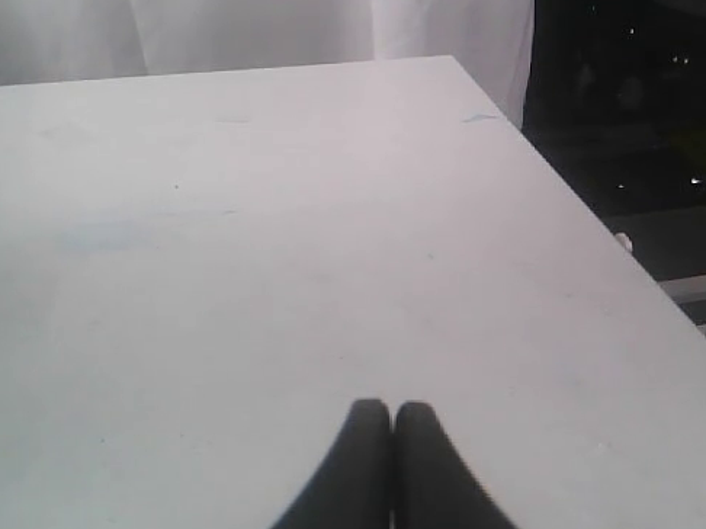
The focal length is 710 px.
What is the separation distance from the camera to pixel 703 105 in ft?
7.181

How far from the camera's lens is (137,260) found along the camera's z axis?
456mm

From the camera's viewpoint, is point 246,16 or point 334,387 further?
point 246,16

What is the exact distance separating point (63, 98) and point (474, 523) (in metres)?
0.682

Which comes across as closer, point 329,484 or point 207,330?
point 329,484

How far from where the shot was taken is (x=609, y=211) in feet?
5.498

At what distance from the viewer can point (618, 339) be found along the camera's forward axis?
38.0cm

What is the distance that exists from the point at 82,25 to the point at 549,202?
51.4 centimetres

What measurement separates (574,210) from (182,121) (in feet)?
1.124

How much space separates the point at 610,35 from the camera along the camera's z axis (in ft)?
6.999

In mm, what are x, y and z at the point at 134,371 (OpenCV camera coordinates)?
(-112, 55, 374)

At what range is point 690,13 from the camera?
2.145 meters

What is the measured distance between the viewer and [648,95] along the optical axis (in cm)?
225.4

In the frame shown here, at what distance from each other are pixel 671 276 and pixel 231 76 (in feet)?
3.601

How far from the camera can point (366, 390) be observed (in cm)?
35.6

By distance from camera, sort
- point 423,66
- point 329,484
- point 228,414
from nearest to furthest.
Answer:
point 329,484
point 228,414
point 423,66

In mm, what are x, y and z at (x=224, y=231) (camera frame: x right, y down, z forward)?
(-85, -22, 482)

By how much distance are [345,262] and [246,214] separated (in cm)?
9.2

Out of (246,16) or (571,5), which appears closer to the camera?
(246,16)

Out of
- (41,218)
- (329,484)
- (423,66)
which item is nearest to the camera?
(329,484)

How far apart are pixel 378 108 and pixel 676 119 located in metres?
1.749

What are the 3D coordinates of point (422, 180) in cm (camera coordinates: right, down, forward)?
(5.2, -6.3, 53.3)

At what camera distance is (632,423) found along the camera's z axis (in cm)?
33.1
